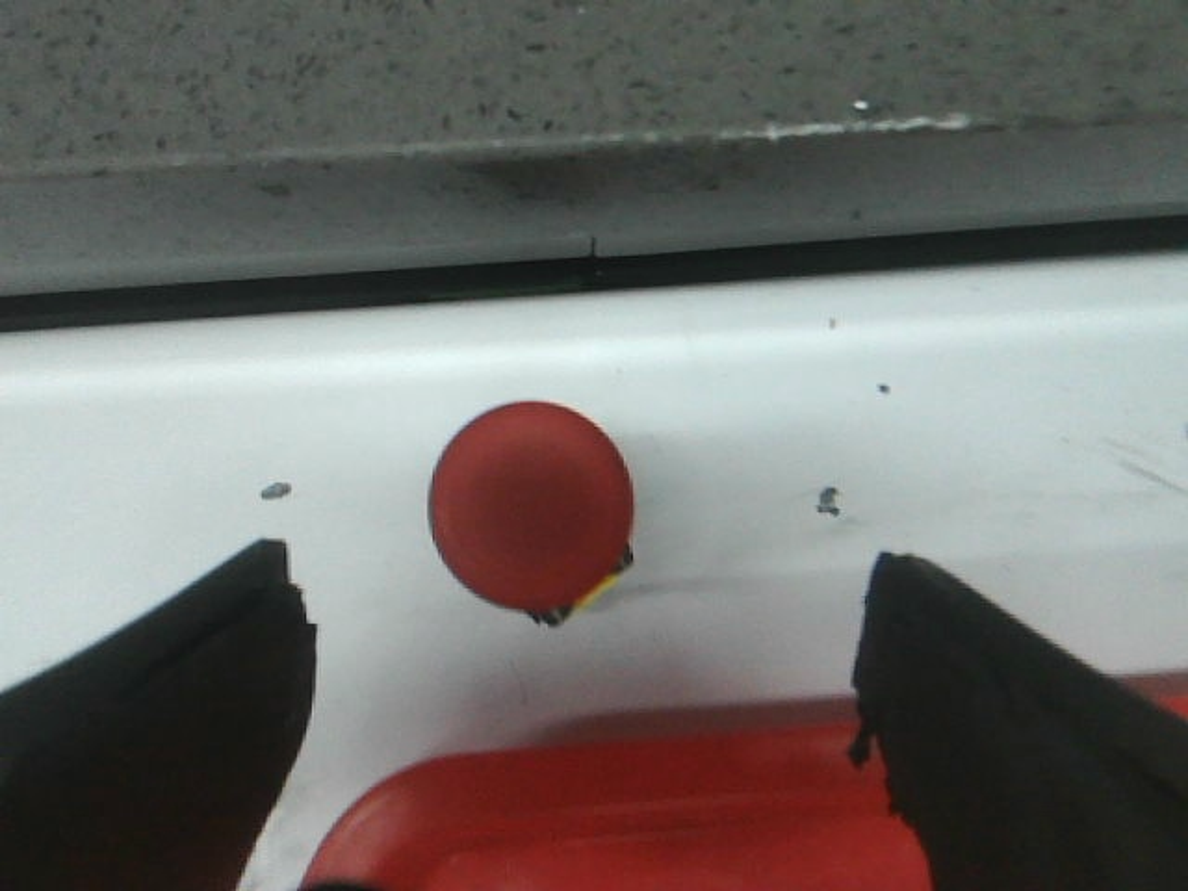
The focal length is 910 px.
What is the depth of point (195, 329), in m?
0.26
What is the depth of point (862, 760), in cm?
19.7
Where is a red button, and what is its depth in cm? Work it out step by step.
Position in the image: (529, 492)
Endpoints: (459, 433), (605, 579)
Apparent span = sqrt((605 - 459)**2 + (579 - 433)**2) = 206 px
Actual span ~ 3.9 cm
Distance = focal length * actual span / apparent span = 910 * 3.9 / 206 = 17.2 cm
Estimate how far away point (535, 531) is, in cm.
17.0
